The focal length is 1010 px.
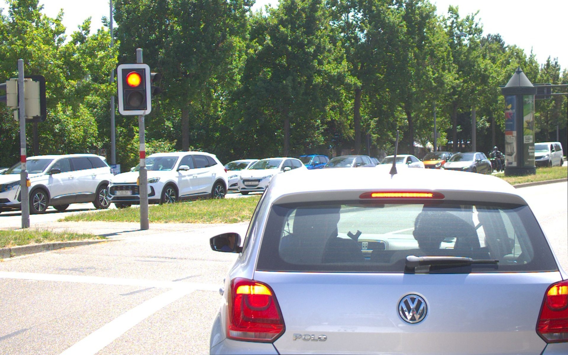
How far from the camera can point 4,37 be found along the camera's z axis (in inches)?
1467

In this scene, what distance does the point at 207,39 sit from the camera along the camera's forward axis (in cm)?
4460

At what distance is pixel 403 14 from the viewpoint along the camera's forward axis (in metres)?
57.8

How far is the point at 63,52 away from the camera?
122 ft

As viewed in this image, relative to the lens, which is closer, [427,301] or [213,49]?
[427,301]

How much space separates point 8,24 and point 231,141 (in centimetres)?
2486

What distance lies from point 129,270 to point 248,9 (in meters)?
32.8

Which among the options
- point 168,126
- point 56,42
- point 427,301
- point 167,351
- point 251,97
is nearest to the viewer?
point 427,301

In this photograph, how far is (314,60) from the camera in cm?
5399

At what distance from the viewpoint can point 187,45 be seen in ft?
146

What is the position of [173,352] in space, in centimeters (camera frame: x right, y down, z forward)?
(-86, 140, 801)

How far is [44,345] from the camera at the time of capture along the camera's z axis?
26.7 ft

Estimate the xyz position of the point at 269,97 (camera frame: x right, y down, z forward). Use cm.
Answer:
(-66, -395, 5255)

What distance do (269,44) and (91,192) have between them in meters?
26.8

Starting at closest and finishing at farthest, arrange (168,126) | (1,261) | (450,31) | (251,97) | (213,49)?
(1,261) → (213,49) → (168,126) → (251,97) → (450,31)

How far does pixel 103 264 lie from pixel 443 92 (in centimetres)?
6060

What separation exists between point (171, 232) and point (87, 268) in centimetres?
545

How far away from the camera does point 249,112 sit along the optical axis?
5492 centimetres

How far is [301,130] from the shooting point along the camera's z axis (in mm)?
67794

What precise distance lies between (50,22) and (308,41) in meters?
19.4

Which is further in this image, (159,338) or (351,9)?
(351,9)

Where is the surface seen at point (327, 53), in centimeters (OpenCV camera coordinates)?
(246, -642, 5453)
